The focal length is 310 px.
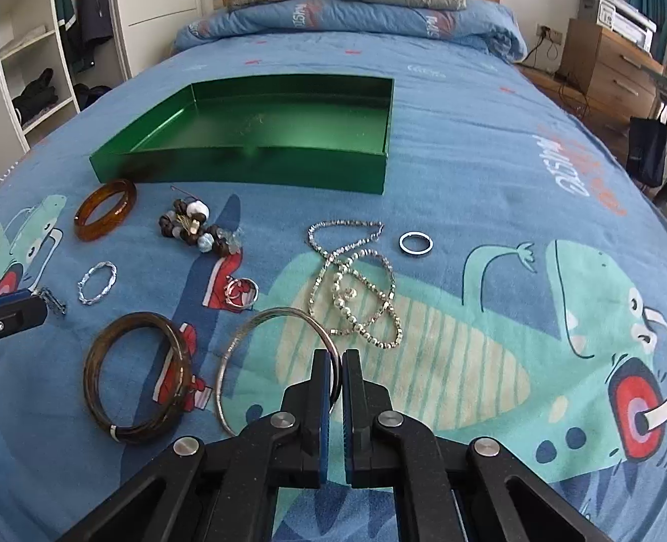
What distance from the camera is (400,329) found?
15.6 centimetres

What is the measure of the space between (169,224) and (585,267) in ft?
1.008

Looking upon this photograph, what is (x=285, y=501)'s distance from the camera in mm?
104

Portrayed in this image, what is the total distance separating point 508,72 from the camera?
715 mm

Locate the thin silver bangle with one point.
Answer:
[247,336]

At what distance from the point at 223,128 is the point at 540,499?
38.0 centimetres

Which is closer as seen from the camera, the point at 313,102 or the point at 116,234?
the point at 116,234

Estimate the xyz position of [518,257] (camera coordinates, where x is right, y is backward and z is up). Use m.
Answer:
(0.125, -0.183, 0.009)

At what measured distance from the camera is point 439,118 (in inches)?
13.21

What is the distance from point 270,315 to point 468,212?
0.517 ft

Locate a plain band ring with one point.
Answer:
[415, 241]

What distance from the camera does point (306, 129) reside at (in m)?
0.299

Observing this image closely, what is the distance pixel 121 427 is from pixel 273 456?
4.75 inches

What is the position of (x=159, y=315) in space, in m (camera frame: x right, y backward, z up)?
(-0.100, -0.157, -0.025)

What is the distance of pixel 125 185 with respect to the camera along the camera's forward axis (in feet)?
0.799

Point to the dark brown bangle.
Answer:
[139, 377]

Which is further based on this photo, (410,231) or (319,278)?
(410,231)

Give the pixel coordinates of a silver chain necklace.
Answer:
(353, 281)

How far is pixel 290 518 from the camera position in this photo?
9.8 cm

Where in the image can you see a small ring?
(242,292)

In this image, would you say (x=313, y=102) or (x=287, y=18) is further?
(x=287, y=18)

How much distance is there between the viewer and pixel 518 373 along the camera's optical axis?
0.138 metres
